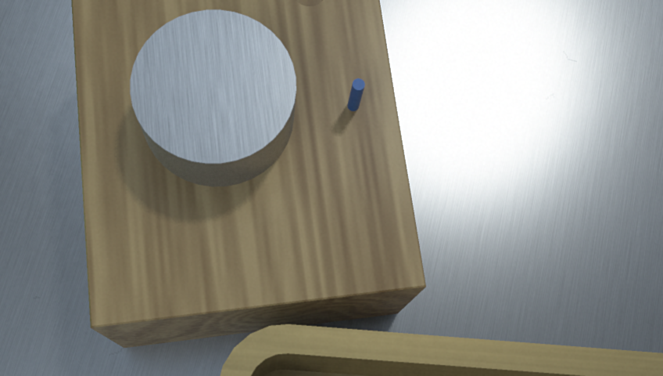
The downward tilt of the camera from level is 74°.
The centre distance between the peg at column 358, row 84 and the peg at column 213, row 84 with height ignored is 0.046 meters.
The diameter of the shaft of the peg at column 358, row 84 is 0.004 meters.
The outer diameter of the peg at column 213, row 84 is 0.051 meters.
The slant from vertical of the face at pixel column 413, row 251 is 90°.
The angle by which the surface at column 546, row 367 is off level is 0°.
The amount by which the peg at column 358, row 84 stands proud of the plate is 0.019 meters.
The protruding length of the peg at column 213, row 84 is 0.026 meters.
